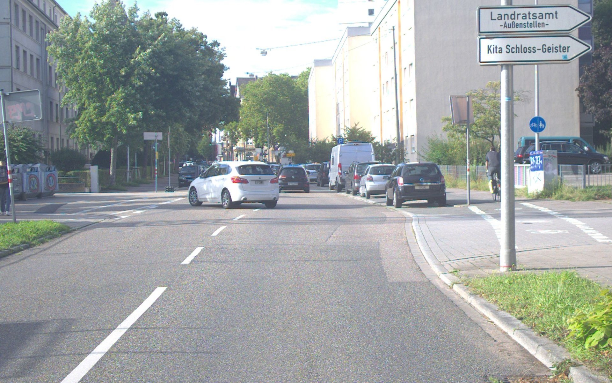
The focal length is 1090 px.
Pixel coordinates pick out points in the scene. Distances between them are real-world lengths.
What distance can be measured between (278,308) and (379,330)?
5.84 ft

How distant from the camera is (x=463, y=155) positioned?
65744mm

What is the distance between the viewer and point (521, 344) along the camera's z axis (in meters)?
9.51

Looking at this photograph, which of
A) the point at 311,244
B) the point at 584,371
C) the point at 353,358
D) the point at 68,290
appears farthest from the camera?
the point at 311,244

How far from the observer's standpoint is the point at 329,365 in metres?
8.50

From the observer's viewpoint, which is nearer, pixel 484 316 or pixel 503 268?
pixel 484 316

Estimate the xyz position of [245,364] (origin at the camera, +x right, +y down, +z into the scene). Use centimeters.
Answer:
(-45, 136, 849)

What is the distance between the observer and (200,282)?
551 inches

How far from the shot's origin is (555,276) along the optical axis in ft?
41.4

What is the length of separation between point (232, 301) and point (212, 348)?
297cm

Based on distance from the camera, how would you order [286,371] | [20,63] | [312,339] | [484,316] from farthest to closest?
[20,63], [484,316], [312,339], [286,371]

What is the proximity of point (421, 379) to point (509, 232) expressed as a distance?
1320cm

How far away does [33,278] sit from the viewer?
15.5 metres

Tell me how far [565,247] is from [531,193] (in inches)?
893

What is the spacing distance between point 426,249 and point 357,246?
1368mm

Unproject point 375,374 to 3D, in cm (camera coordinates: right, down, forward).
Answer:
(53, 137, 806)

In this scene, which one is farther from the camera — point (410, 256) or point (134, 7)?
point (134, 7)

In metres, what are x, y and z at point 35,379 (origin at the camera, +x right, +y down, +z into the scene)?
(-1.95, 1.38, 7.94)

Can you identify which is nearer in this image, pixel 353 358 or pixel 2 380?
pixel 2 380

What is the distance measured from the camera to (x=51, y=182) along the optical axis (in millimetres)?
51770

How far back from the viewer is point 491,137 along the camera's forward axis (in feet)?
193

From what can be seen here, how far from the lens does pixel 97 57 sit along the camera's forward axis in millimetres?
61532

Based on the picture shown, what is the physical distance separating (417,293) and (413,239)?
664 centimetres
